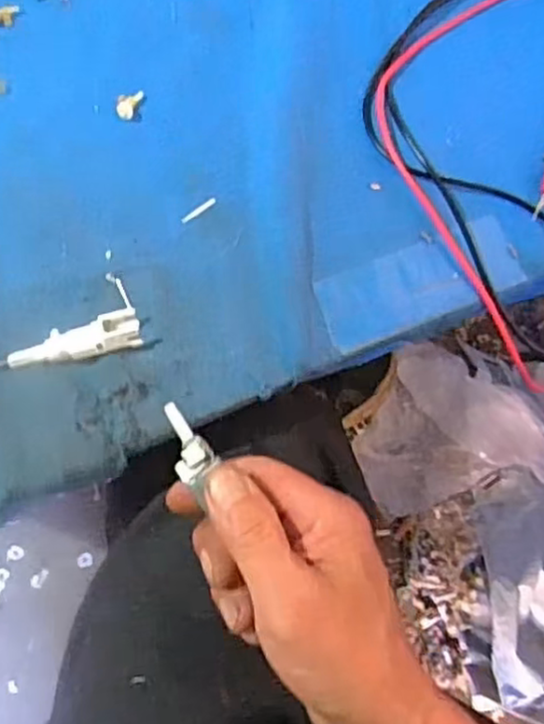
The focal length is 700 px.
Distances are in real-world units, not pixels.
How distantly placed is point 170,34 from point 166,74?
0.03 meters

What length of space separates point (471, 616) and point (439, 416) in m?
0.26

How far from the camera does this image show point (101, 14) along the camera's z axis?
1.317ft

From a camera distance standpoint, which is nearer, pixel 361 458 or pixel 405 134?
pixel 405 134

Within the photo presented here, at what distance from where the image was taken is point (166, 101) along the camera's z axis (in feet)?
1.29

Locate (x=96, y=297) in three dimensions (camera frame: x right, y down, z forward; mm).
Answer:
(-92, -34, 360)

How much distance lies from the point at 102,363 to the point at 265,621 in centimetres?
14.5

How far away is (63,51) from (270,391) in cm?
23.4

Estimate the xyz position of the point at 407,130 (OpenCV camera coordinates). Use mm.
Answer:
(77, -133, 399)

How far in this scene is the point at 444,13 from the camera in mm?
421

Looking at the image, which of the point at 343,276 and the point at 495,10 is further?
the point at 495,10

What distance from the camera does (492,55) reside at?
1.380 ft

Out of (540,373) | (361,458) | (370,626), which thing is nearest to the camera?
(370,626)

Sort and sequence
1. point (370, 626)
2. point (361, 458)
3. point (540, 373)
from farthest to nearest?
1. point (540, 373)
2. point (361, 458)
3. point (370, 626)

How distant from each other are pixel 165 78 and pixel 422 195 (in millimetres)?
163

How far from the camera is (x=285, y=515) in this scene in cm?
32.6

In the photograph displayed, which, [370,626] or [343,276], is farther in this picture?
[343,276]

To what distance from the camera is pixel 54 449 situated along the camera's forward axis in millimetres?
342

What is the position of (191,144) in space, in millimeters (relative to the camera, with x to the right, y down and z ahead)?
(-46, -124, 389)

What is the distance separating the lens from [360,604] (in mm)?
298

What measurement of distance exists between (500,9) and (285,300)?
0.24 meters

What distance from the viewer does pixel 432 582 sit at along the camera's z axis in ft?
3.18

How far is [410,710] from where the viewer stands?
0.957ft
